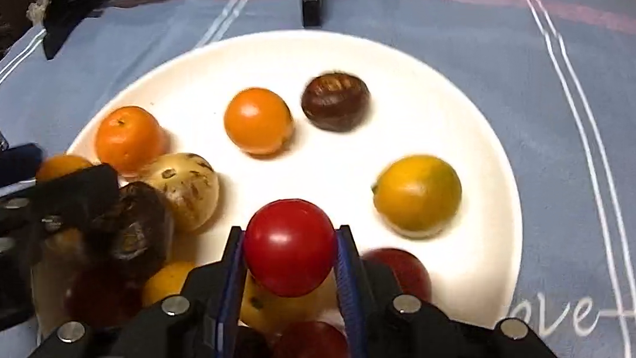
For horizontal centring in the image, the white plate near [462, 122] has to move to the left.
The direction the yellow citrus must move sideways to be horizontally centred in the image is left.
To place the tan fruit near [187, 190] at the white plate near [462, 122], the robot would have to move it horizontally to the right in the image.
Since the red tomato near [289, 245] won't move, the tan fruit near [187, 190] must go to the right in the image to meet it.
